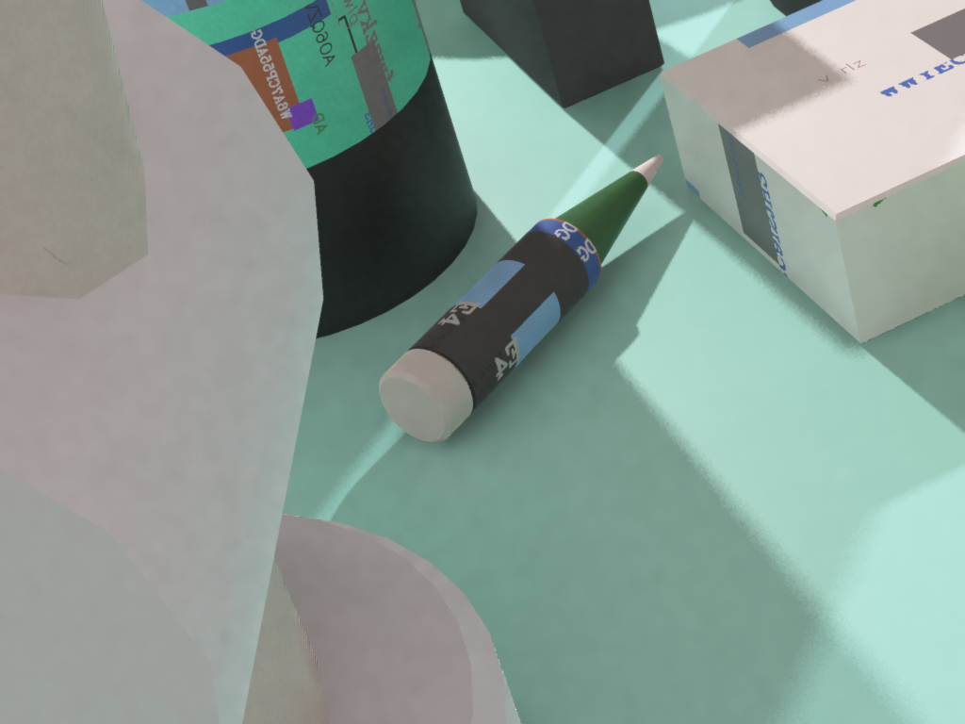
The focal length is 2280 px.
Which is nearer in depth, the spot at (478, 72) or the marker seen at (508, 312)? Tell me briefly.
The closer one is the marker seen at (508, 312).
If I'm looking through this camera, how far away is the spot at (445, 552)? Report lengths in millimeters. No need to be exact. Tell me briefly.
It's about 422 millimetres away.
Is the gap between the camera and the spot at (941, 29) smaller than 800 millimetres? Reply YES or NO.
YES.
